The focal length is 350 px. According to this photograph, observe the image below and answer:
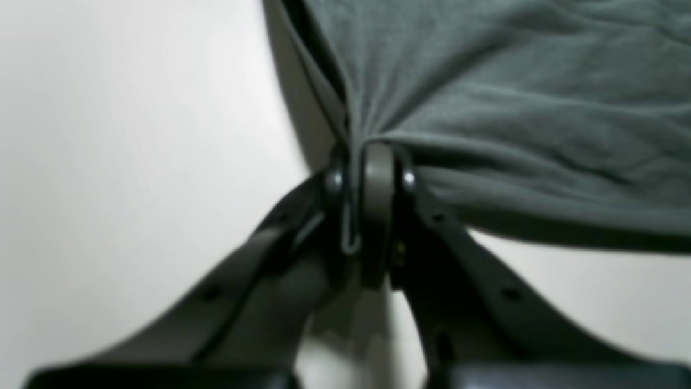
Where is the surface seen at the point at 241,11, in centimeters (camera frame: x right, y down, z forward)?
(-4.2, -7.4, 14.1)

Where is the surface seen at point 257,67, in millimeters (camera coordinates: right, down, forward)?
(-35, -50, 138)

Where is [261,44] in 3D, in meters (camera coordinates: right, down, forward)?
(-0.033, -0.060, 0.140)

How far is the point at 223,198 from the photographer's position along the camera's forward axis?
129 millimetres

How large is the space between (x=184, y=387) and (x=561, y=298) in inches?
6.00

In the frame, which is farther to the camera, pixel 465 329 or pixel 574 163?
pixel 574 163

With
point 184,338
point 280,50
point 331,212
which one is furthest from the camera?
point 280,50

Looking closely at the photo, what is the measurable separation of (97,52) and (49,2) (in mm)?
27

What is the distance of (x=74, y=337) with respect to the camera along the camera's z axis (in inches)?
4.60

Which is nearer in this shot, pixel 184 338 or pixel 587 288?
pixel 184 338

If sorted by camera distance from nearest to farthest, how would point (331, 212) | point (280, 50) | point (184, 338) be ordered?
point (184, 338) < point (331, 212) < point (280, 50)

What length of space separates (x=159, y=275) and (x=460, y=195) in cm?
11.3

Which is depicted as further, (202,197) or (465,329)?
(202,197)

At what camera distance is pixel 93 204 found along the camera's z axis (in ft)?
0.41

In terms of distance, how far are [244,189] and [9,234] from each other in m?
0.07

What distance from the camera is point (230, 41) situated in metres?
0.14

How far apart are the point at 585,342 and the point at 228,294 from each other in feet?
0.19

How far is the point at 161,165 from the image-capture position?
0.422ft

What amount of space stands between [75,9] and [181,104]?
0.06 meters

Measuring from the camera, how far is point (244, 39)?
13.9cm

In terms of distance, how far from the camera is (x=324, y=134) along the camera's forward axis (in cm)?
13.5

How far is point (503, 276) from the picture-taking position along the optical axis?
0.07 metres

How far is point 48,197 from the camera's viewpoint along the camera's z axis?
0.12m
